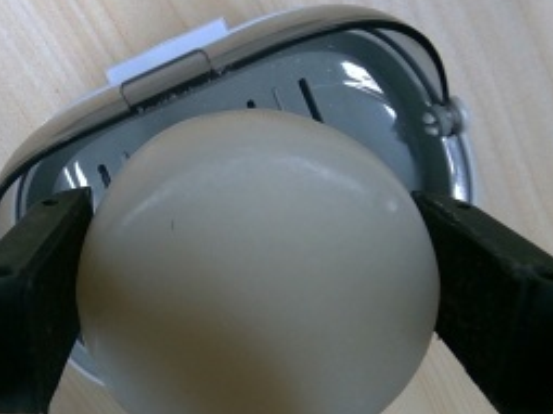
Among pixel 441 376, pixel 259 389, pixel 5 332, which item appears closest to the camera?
pixel 5 332

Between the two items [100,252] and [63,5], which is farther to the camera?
[63,5]

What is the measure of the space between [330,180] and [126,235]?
0.034 meters

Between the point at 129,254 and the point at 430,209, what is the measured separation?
0.188ft

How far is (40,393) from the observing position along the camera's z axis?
0.067 metres

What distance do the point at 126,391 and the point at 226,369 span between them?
0.019 metres

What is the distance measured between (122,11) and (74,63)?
0.078 ft

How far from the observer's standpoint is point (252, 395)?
8.4cm

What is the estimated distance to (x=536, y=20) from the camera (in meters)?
0.171

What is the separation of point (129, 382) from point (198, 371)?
1.3 cm

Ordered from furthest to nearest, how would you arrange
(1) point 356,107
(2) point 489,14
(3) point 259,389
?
(2) point 489,14, (1) point 356,107, (3) point 259,389

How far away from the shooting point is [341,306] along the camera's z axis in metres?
0.082

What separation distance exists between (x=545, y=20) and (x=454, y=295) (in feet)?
0.424

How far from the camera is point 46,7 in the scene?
0.143 metres

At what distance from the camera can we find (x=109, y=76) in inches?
5.98

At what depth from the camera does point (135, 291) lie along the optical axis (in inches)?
3.03

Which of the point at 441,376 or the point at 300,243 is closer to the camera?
the point at 300,243

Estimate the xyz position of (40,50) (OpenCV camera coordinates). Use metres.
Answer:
(-0.079, -0.053, 0.147)

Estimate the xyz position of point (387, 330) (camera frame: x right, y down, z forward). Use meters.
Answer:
(0.018, 0.021, 0.085)

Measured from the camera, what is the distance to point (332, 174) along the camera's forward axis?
7.7 cm

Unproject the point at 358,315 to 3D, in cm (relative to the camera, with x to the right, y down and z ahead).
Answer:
(1.3, 1.8, 8.3)

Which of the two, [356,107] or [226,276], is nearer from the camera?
[226,276]

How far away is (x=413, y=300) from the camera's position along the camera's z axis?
0.086m
